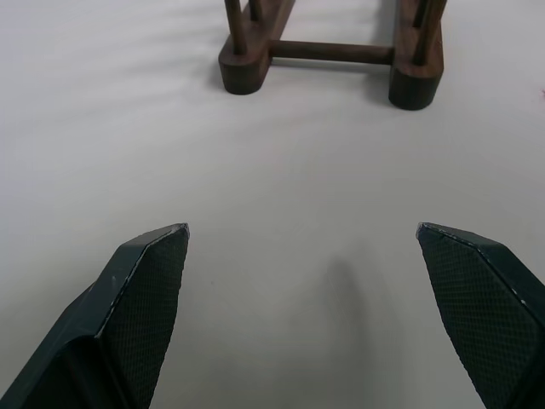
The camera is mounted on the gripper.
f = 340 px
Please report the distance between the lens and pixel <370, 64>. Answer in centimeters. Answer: approx. 20 centimeters
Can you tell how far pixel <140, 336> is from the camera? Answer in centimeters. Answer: approx. 7 centimeters
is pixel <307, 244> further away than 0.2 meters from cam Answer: no
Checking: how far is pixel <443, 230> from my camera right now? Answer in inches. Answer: approx. 4 inches
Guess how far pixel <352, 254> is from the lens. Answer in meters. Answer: approx. 0.13 meters
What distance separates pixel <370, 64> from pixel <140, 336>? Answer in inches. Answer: approx. 8 inches
